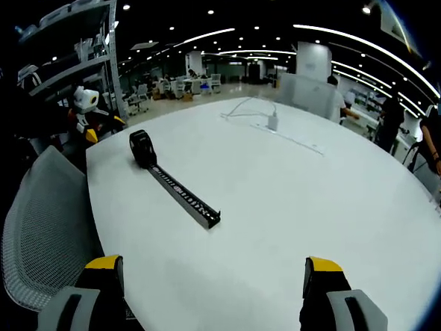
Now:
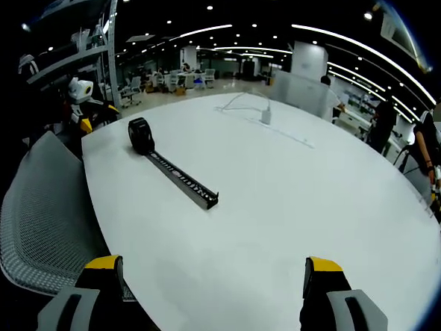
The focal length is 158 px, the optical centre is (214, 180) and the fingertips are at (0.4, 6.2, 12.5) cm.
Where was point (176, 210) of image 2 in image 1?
[177, 229]
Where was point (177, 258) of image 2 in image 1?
[177, 279]
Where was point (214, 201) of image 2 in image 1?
[216, 220]
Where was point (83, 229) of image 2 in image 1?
[86, 248]
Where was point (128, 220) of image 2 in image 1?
[129, 238]
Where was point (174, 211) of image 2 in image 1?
[174, 231]
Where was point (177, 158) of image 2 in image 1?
[179, 172]
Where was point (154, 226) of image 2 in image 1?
[155, 246]
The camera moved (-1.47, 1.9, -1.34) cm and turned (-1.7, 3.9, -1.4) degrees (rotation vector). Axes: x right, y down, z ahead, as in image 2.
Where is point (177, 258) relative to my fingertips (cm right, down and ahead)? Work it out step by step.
Match in image 1: (177, 279)
Lens distortion: too large to triangulate
Depth ≈ 18.2 cm
Right of the camera ≈ -4.7 cm
Down from the camera ≈ 10.0 cm
Offset = (right, down, depth) − fingertips = (-4.7, 10.0, 18.2) − (0.4, 6.2, 12.5) = (-5.1, 3.8, 5.7) cm
If I closed now, would that point be between the fingertips? no
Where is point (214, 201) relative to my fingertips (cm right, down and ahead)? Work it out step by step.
Match in image 1: (216, 220)
Lens distortion: small
Without the rotation = (216, 220) rotated by (1.7, -3.9, 1.4) degrees = (204, 215)
Shift in y = 215 − 201 = 14 px
Pixels from centre = 215 − 180 = 35 px
Depth = (focal length × move down − pixels from centre × move ahead) / shift = (158 × 1.9 − 35 × (-1.34)) / 14 = (300.2 − (-46.9)) / 14 = 347.1 / 14 = 24.8 cm
Right of the camera = (x − centre x) × depth / focal length = (214 − 214) × 24.8 / 158 = 0.0 cm
Down from the camera = (y − centre y) × depth / focal length = (201 − 180) × 24.8 / 158 = 3.3 cm
Offset = (right, down, depth) − fingertips = (0.0, 3.3, 24.8) − (0.4, 6.2, 12.5) = (-0.4, -2.9, 12.3) cm
If I closed now, would that point be between the fingertips? no
